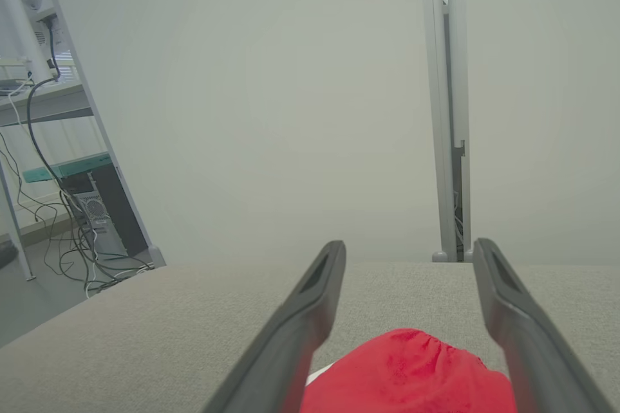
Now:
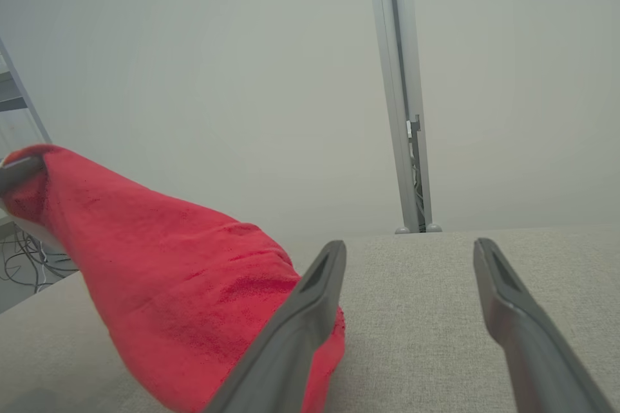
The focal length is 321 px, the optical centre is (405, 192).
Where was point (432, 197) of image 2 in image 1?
[473, 223]
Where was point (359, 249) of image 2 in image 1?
[402, 277]
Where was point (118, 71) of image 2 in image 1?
[179, 87]
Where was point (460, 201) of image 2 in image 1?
[502, 229]
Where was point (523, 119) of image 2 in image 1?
[573, 149]
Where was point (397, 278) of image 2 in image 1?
[443, 314]
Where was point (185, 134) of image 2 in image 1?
[235, 149]
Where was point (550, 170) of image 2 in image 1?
[601, 202]
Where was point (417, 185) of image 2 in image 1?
[457, 210]
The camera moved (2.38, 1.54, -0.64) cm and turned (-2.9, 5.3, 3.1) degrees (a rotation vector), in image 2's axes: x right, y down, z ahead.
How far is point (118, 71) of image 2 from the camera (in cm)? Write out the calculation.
In image 1: (179, 87)
Lens distortion: too large to triangulate
Estimated depth: about 73.0 cm
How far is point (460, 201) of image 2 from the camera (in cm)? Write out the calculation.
In image 1: (502, 229)
Lens distortion: small
With the camera's turn undone = (502, 229) rotated by (2.9, -5.3, -3.1) degrees = (471, 208)
Parallax in x = 471 - 460 = 11 px
Pixels from centre = 471 - 405 = 66 px
Depth = (focal length * move right - pixels from centre * move ahead) / parallax = (321 * 2.38 - 66 * (-0.64)) / 11 = (763.98 - (-42.24)) / 11 = 806.22 / 11 = 73.3 cm
